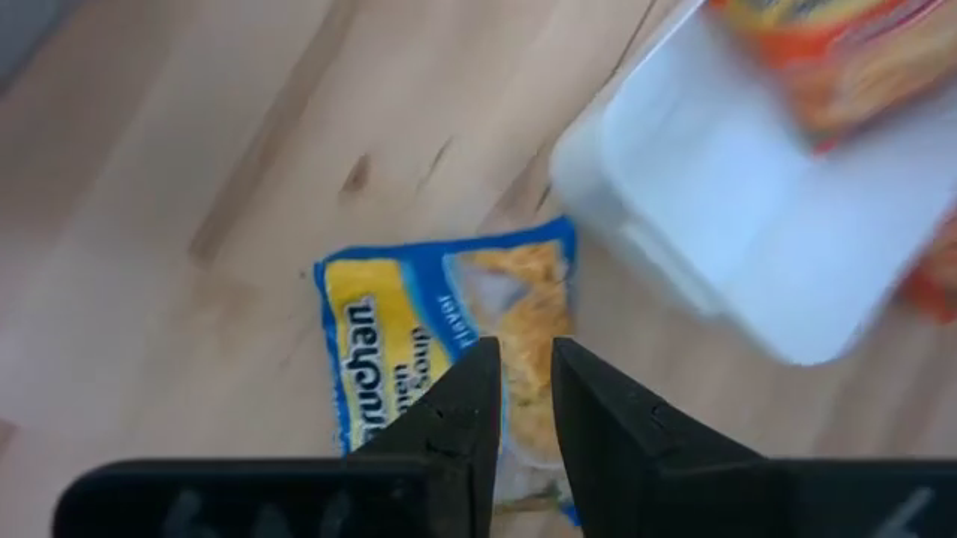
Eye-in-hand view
- the white tray at [763, 224] offset left or right of the fingertips: Right by 14.5 centimeters
- measured depth of the white tray at [763, 224]: 26.6 centimeters
- the blue packet at [447, 344] along-axis offset from fingertips: 8.9 centimeters
- the blue packet at [447, 344] lateral displacement from the jaws: Left by 2.5 centimeters
